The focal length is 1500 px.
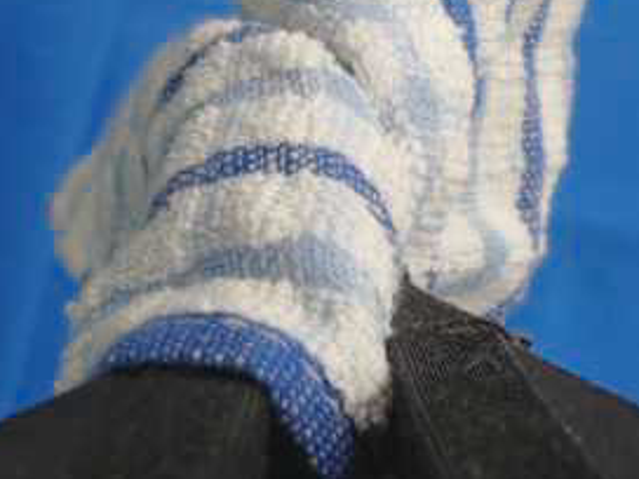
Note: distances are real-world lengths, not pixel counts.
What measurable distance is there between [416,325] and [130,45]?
0.478 m

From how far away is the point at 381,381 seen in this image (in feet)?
0.402

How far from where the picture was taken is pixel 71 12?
60.8 centimetres

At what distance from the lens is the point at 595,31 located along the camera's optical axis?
595 mm

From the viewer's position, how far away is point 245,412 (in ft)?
0.366

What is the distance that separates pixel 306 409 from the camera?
0.373 feet

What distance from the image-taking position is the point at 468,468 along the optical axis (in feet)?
0.329

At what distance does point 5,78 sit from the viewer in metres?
0.592

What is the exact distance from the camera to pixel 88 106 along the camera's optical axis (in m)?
0.584

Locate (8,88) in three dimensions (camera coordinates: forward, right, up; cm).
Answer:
(59.0, -12.2, 6.0)

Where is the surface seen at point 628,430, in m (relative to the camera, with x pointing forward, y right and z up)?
(0.107, 0.022, -0.014)

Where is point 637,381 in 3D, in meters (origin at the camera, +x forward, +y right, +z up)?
(0.526, 0.112, -0.050)

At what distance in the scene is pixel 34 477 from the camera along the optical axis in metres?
0.098
